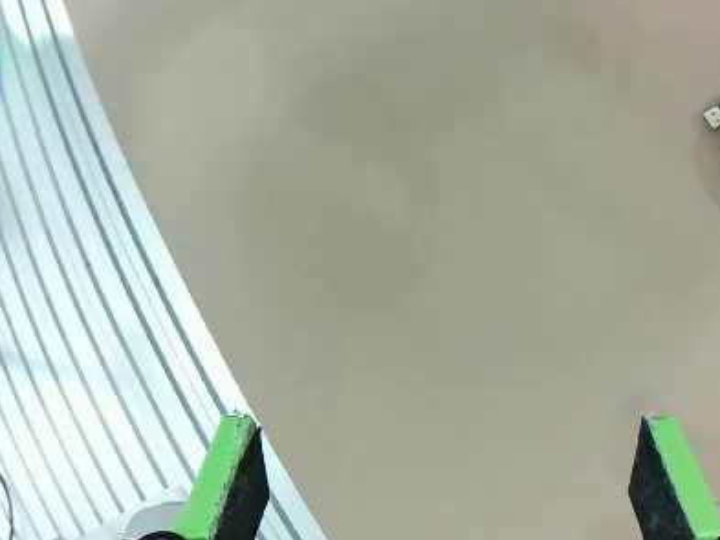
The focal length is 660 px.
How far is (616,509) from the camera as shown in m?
0.38

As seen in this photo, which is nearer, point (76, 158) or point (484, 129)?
point (484, 129)

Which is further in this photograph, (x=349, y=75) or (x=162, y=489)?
(x=162, y=489)

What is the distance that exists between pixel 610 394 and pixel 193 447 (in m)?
0.38

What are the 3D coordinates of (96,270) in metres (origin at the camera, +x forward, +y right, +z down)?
(0.631, -0.264, 0.000)

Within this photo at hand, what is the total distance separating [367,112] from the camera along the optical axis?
0.44 meters

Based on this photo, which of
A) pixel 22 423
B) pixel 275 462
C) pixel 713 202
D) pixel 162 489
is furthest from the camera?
pixel 22 423

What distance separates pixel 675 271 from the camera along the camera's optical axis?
1.291 feet

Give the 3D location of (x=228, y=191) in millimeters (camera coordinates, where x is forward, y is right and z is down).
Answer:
(456, -92, -54)

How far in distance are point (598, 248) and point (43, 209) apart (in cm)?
55.1

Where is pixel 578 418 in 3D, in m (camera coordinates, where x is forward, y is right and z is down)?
(0.395, 0.136, 0.094)

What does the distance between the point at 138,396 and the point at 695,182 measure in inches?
20.22

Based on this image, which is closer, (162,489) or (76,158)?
(162,489)

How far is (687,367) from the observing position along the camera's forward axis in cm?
38.6

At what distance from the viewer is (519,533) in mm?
394

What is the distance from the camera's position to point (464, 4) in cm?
44.0

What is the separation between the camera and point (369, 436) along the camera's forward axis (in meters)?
0.42

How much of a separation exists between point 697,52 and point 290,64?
28.9 centimetres

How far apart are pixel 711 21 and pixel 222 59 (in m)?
0.36

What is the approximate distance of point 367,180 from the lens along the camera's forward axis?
0.44 metres

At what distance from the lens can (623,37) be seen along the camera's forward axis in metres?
0.42

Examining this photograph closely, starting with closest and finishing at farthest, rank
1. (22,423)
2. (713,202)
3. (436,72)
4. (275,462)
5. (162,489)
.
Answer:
(713,202) → (436,72) → (275,462) → (162,489) → (22,423)

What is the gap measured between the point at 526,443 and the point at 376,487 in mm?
100
